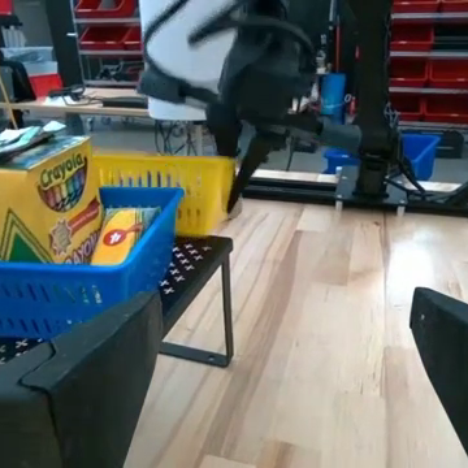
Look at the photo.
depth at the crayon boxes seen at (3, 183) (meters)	0.21
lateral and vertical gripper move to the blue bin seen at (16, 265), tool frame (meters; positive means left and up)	0.13, -0.03
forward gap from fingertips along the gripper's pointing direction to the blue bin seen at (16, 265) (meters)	0.10
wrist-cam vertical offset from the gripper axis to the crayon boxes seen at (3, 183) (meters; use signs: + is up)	0.01
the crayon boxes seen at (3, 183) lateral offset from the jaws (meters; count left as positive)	0.14
